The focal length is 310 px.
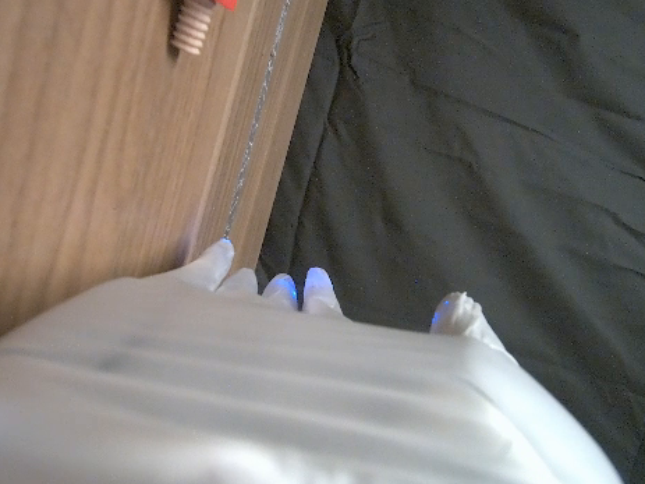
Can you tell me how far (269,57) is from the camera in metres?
0.279

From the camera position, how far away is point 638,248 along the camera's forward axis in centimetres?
61.2

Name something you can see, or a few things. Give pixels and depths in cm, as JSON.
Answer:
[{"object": "screw", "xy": [192, 21], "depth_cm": 12.3}]

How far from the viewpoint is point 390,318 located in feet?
1.870

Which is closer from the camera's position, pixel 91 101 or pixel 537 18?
pixel 91 101

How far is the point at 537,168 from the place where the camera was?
1.944 feet

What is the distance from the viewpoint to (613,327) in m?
0.614

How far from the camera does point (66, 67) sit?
0.082 m

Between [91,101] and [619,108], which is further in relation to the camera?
[619,108]

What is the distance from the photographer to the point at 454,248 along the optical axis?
0.579m

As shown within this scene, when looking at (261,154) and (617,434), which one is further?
(617,434)

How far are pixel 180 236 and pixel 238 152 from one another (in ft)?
0.325

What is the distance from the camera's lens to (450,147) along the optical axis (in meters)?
0.575

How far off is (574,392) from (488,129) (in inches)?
19.09

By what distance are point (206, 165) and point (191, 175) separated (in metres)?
0.020

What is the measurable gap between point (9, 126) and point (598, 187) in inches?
31.10

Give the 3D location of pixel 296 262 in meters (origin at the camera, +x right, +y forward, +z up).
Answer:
(-0.049, 0.551, -0.035)

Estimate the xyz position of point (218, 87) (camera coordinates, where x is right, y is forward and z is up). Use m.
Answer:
(-0.063, 0.185, 0.086)
